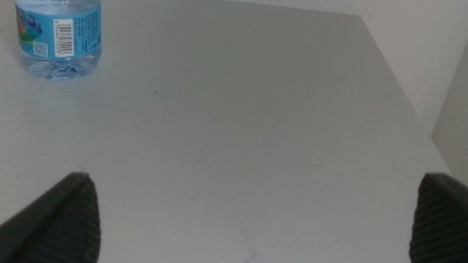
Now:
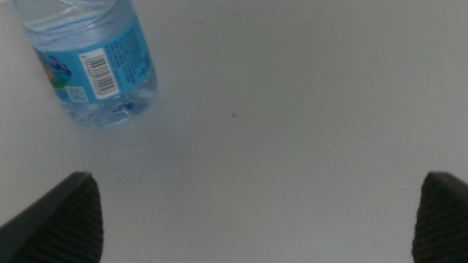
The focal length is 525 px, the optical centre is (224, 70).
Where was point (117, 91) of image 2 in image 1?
[71, 54]
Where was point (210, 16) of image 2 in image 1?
[148, 23]
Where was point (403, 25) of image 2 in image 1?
[288, 64]
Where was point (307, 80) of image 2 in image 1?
[212, 84]
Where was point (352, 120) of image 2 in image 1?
[236, 114]
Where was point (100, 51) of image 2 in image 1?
[70, 21]
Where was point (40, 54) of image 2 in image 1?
[21, 12]
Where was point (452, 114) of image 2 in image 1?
[302, 125]
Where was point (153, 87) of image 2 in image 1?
[94, 62]
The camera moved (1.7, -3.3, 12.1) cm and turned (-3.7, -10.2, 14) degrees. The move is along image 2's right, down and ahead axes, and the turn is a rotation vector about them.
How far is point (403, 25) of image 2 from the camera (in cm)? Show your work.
Same point in image 1: (288, 64)
Lens distortion: small
With the camera's turn undone = (288, 64) rotated by (3.7, 10.2, -14) degrees = (378, 2)
Parallax in x = 378 − 403 = -25 px
Pixels from centre = 378 − 224 = 154 px
Depth = (focal length × move right − pixels from centre × move ahead) ÷ parallax = (525 × 1.7 − 154 × 12.1) ÷ (-25) = (892.5 − 1863.4) ÷ (-25) = -970.9 ÷ (-25) = 38.8 cm
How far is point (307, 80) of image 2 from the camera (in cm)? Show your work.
Same point in image 1: (212, 84)
Lens distortion: small
With the camera's turn undone = (212, 84) rotated by (3.7, 10.2, -14) degrees = (305, 41)
Parallax in y = 41 − 80 = -39 px
Pixels from centre = 41 − 70 = -29 px
Depth = (focal length × move down − pixels from centre × move ahead) ÷ parallax = (525 × (-3.3) − (-29) × 12.1) ÷ (-39) = (-1732.5 − (-350.9)) ÷ (-39) = -1381.6 ÷ (-39) = 35.4 cm
